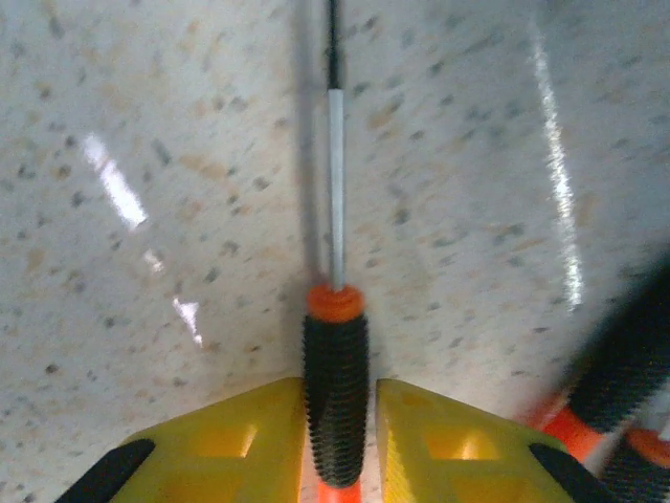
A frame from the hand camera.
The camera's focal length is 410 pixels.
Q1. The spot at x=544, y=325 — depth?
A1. 9.3cm

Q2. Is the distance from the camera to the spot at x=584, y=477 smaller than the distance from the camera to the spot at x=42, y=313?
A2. yes

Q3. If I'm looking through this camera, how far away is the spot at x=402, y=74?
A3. 7.2cm

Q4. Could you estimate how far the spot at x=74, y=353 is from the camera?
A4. 8.5cm

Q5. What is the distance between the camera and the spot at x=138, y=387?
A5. 8.9cm

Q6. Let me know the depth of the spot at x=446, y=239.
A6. 8.4cm

